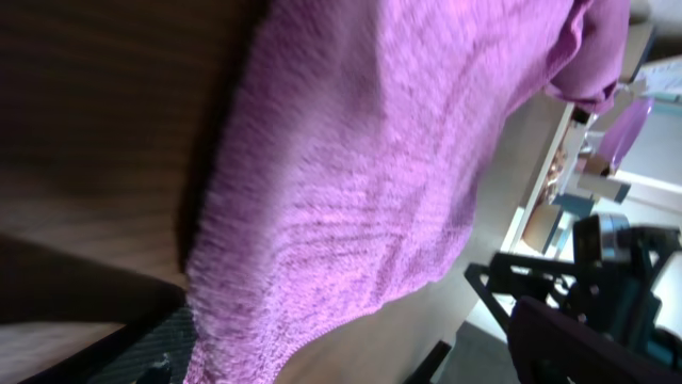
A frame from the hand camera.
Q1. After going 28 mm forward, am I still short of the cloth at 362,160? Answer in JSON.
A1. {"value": true}

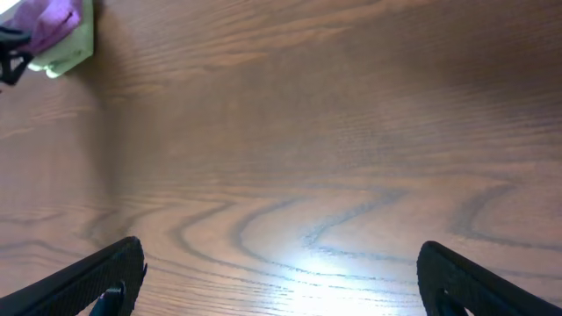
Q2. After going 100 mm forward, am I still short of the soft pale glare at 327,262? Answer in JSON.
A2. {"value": true}

